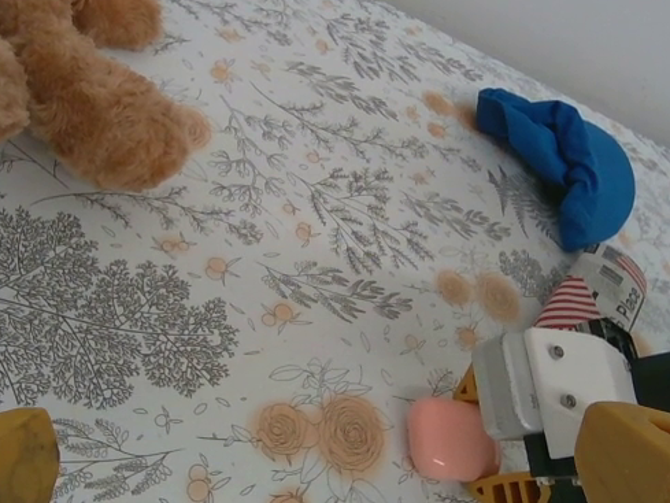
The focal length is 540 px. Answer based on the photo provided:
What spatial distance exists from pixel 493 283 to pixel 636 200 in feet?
0.930

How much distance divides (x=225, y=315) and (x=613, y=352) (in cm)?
19.4

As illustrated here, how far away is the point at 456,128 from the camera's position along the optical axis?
505mm

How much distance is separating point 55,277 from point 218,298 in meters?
0.086

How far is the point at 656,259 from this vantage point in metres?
0.558

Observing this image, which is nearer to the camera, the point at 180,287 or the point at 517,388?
the point at 517,388

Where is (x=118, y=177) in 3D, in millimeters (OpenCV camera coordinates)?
(-108, -37, 262)

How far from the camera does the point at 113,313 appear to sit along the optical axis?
0.273m

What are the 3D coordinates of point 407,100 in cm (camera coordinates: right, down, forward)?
(6.6, -13.7, 49.0)

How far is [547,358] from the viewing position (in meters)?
0.228

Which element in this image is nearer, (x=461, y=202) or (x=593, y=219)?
(x=461, y=202)

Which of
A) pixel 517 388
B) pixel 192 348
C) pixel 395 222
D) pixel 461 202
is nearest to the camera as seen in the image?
pixel 517 388

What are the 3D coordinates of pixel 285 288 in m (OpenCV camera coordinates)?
(-0.030, 0.022, 0.331)

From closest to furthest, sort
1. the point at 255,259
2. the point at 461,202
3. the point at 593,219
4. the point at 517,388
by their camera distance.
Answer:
the point at 517,388
the point at 255,259
the point at 461,202
the point at 593,219

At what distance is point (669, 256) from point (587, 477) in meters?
0.565

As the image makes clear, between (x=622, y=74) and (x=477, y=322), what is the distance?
0.458 metres

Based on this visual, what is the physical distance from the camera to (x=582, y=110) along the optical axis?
0.654 m

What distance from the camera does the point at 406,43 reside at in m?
0.541

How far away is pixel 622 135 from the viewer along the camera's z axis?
66.9 centimetres

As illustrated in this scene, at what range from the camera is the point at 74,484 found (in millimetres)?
230

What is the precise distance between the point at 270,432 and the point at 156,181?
144mm

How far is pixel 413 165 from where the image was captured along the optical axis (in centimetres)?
44.8

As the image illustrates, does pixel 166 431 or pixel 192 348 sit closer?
pixel 166 431
